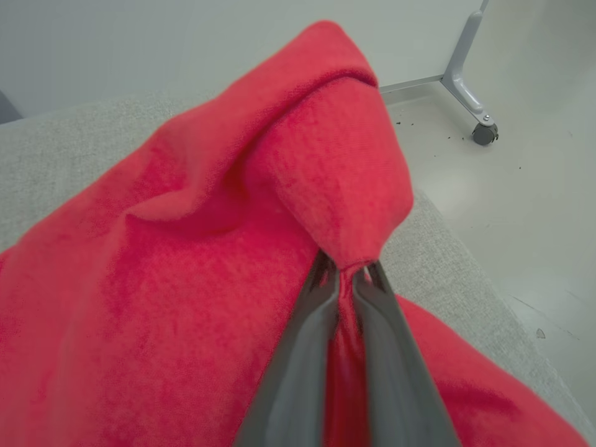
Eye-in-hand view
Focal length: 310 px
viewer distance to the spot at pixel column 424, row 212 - 21 centimetres
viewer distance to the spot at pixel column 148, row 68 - 52 centimetres
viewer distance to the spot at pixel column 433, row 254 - 19 centimetres
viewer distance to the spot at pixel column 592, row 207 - 58 centimetres
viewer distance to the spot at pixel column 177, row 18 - 48 centimetres
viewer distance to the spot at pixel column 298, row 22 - 55 centimetres
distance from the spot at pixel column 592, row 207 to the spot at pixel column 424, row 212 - 65 centimetres
